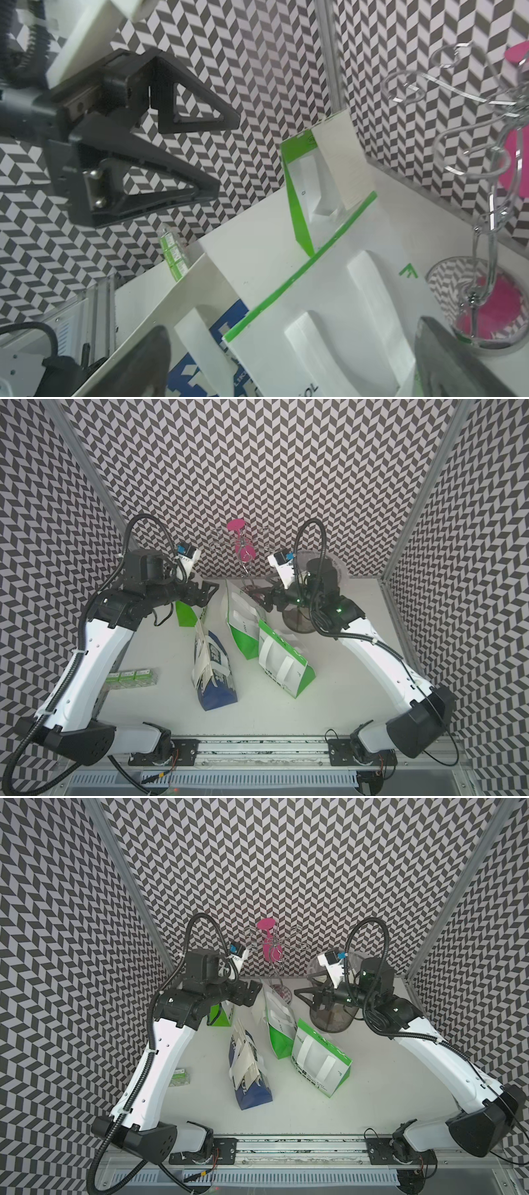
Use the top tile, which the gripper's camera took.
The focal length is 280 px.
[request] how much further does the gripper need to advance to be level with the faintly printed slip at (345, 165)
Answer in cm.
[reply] That'd be 36.8 centimeters.
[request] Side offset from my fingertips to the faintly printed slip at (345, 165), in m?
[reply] That's 0.112 meters right.
